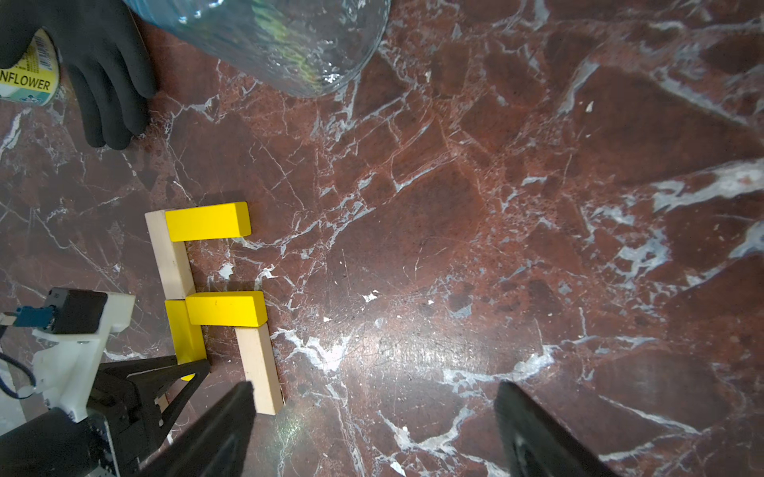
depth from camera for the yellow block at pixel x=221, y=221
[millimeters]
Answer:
251
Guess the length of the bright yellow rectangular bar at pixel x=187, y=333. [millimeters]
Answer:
66
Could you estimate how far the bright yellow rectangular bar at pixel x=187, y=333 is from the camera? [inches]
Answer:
11.5
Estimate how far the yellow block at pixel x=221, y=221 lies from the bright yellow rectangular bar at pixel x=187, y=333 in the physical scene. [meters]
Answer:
0.135
